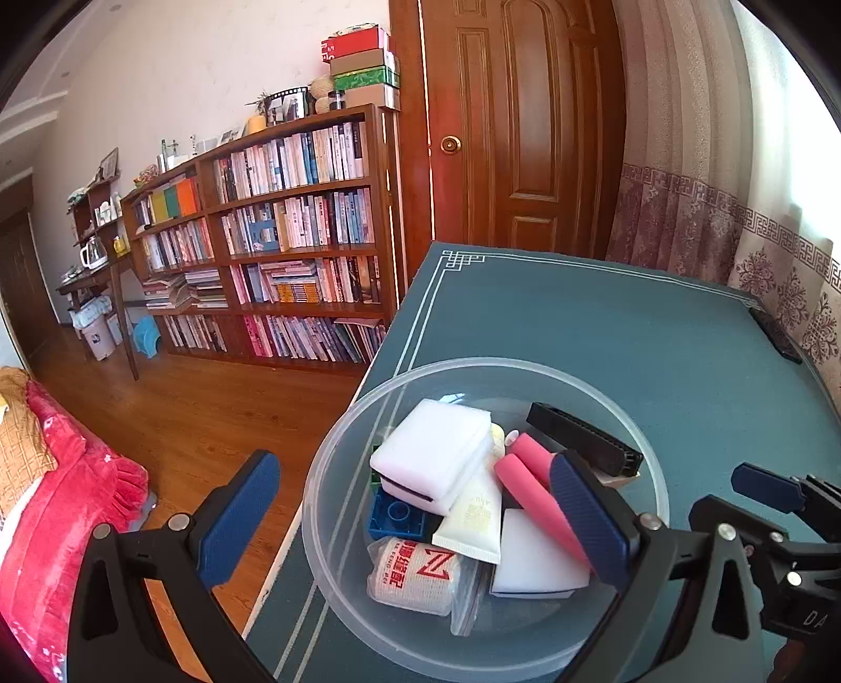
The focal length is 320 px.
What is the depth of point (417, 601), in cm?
12.2
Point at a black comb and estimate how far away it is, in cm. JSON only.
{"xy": [584, 438], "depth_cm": 17.5}
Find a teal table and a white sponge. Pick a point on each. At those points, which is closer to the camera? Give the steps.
Teal table: at (604, 326), depth ≈ 34.3 cm
White sponge: at (431, 454), depth ≈ 16.4 cm
Depths: 16.4 < 34.3
Closer to the camera: white sponge
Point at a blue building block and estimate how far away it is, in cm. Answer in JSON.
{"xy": [397, 517], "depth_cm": 17.2}
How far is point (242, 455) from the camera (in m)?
1.082
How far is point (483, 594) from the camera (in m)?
0.140
